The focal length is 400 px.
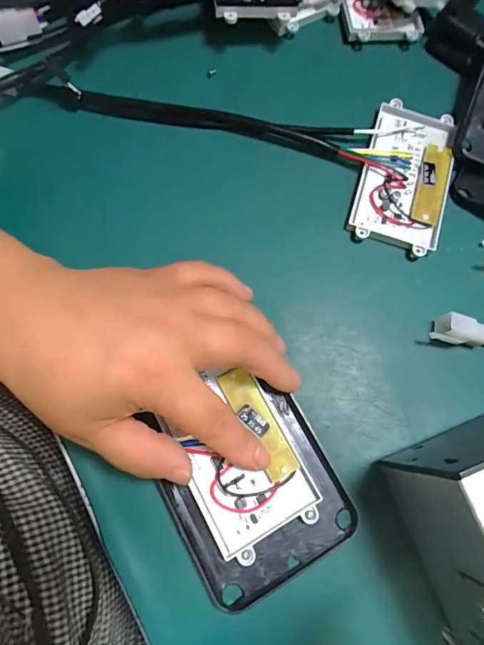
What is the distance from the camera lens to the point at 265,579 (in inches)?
8.32

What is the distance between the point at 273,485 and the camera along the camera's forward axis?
0.220 metres

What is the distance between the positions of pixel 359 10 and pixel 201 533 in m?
0.390

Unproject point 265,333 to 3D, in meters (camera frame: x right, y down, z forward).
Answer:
(0.013, 0.006, 0.218)

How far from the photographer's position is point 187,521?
214mm

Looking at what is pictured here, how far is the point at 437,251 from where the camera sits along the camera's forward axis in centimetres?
27.0

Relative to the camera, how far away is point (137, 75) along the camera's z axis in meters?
0.315

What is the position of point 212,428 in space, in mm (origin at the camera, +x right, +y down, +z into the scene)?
(-14, 52, 194)

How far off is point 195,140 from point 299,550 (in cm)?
28.1

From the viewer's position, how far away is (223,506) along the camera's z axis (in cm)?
21.4

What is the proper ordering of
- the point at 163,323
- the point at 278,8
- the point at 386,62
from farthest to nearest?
1. the point at 386,62
2. the point at 278,8
3. the point at 163,323

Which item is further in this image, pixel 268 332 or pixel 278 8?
pixel 278 8

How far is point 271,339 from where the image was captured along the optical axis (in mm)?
223

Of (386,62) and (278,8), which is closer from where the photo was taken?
(278,8)

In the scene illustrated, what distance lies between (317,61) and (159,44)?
128mm

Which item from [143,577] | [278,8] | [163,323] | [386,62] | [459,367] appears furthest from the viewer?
[386,62]

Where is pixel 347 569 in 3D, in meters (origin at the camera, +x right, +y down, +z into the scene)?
(0.059, 0.138, 0.223)

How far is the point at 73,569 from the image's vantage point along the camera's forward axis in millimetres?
240

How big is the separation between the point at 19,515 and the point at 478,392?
0.929 feet

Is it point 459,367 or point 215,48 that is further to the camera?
point 215,48

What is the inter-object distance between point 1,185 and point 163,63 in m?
0.201

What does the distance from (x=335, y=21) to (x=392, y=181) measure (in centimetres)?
15.0

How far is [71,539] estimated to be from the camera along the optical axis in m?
0.243
